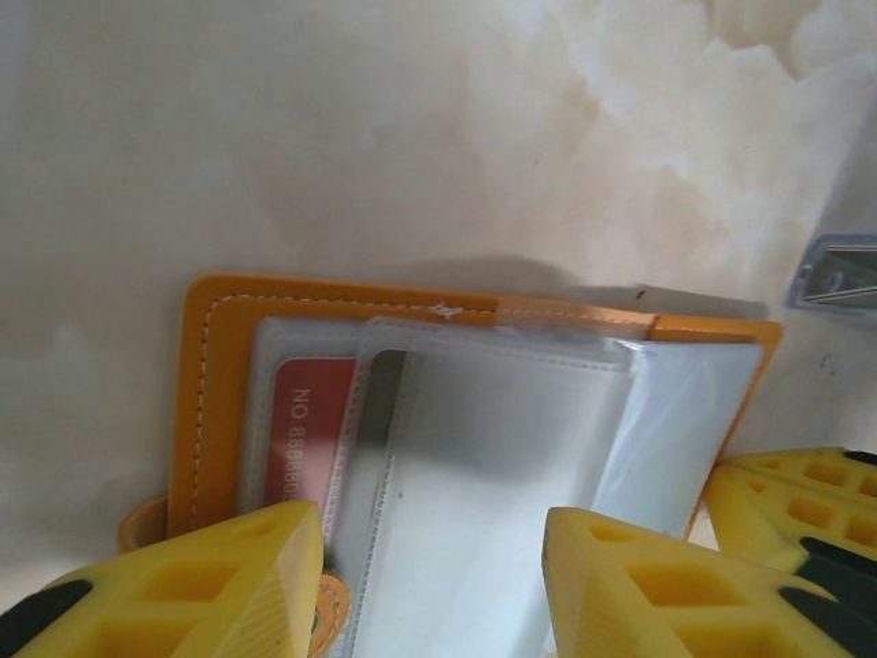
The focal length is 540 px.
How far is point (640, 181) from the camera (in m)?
0.12
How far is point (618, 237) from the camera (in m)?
0.12
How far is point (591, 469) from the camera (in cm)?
12.5
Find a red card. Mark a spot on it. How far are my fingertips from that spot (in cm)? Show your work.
Where the fingertips would meet: pixel (434, 530), depth: about 9.4 cm
Red card: pixel (295, 427), depth: about 9.2 cm
Ahead = object depth - fingertip depth = 9.2 - 9.4 = -0.2 cm
Right of the fingertips: about -2.4 cm
Down from the fingertips: about -1.8 cm
Total distance = sqrt(ahead^2 + right^2 + down^2) = sqrt((-0.2)^2 + (-2.4)^2 + (-1.8)^2) = 3.0 cm
